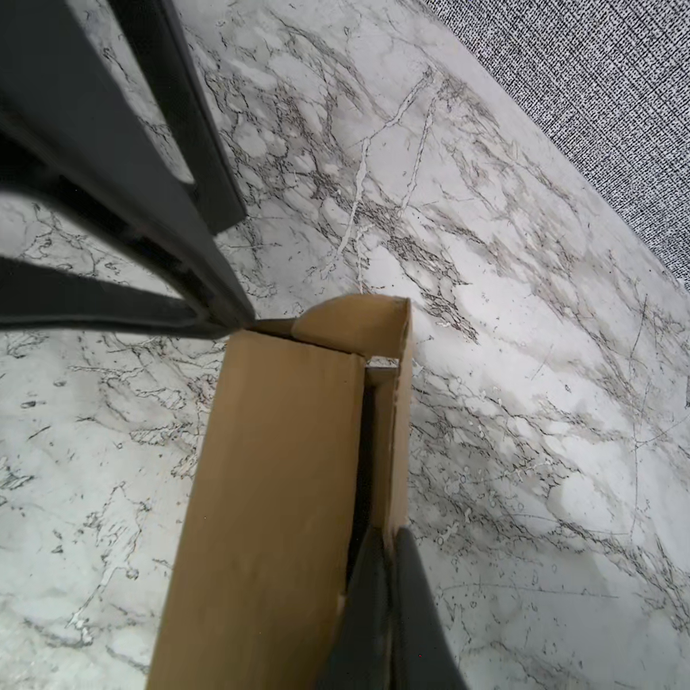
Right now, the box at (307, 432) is 4.1 centimeters from the gripper tips.
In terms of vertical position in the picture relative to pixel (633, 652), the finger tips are further up.
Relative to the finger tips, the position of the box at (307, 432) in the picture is higher.
